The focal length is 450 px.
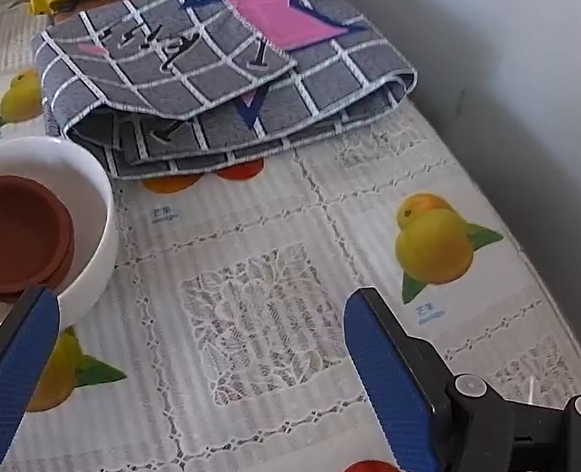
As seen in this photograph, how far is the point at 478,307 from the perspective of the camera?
0.823 ft

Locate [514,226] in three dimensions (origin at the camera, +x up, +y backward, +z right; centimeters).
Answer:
(0.3, -44.1, 24.2)

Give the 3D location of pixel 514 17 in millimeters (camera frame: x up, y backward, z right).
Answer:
(182, -334, 212)

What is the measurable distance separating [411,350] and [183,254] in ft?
0.632

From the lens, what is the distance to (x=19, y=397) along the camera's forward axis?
78 millimetres

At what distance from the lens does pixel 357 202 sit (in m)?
0.288

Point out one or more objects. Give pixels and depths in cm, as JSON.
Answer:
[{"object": "folded grey checked cloth", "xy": [222, 70], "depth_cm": 30.9}, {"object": "white bowl", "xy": [93, 188], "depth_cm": 22.4}]

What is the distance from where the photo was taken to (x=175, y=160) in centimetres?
28.1

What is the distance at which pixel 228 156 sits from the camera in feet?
0.955

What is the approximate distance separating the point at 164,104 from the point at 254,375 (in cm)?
18.0

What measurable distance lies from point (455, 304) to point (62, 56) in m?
0.307

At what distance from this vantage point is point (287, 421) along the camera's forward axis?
21.4cm

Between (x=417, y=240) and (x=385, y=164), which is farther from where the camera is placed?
(x=385, y=164)

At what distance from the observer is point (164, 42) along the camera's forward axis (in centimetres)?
31.8

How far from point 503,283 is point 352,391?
0.117 metres

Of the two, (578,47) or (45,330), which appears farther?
(578,47)

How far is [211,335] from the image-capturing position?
23.5 centimetres

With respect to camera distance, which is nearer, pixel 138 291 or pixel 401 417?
pixel 401 417
